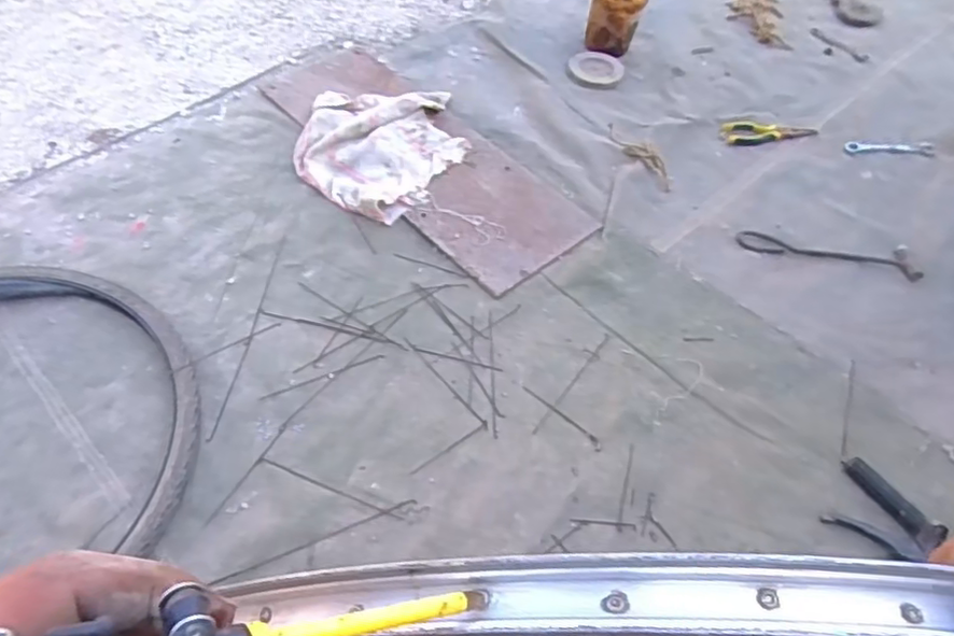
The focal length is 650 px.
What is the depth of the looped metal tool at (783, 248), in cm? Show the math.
Opposite edges: (735, 237), (921, 272)
Real size across the view ≈ 33.7 cm
Apparent size = √((921 − 735)² + (272 − 237)²) = 189 px
Distance from the camera = focal length × real size ÷ apparent size = 650 × 33.7 ÷ 189 = 115.9 cm
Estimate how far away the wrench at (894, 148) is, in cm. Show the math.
Opposite edges: (843, 148), (934, 149)
Real size across the view ≈ 19.5 cm
Apparent size = √((934 − 843)² + (149 − 148)²) = 91 px
Distance from the camera = focal length × real size ÷ apparent size = 650 × 19.5 ÷ 91 = 139.3 cm
